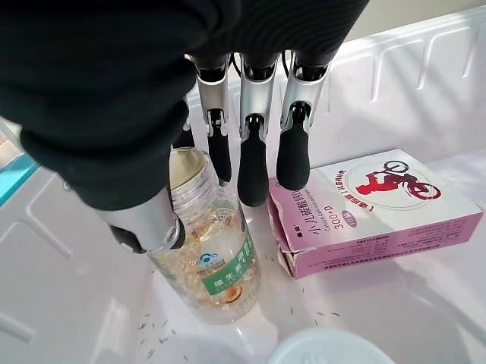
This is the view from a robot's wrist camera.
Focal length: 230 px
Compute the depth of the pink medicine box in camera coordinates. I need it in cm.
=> The distance between the lens and the pink medicine box is 14.9cm.
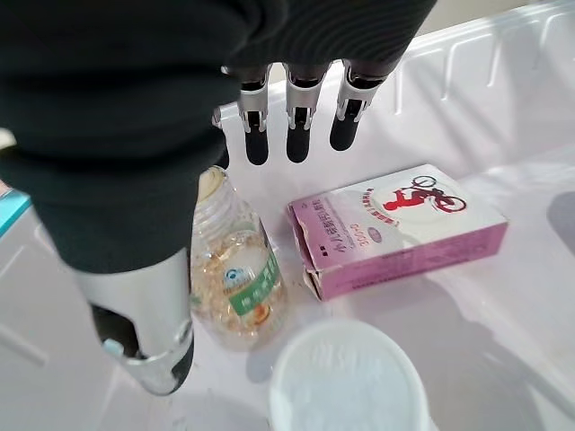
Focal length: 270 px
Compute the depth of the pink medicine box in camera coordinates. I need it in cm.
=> The distance between the lens and the pink medicine box is 16.5cm.
